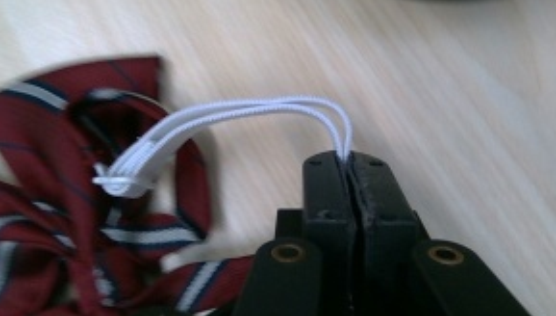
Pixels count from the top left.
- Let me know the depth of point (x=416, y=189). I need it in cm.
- Roughly 12.4 centimeters
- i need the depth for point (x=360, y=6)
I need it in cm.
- Roughly 12.9 centimeters
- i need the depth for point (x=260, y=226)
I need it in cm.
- Roughly 12.8 centimeters
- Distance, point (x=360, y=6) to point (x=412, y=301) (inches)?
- Roughly 3.7 inches
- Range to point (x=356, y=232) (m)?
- Roughly 0.079 meters
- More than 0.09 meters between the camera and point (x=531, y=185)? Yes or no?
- Yes
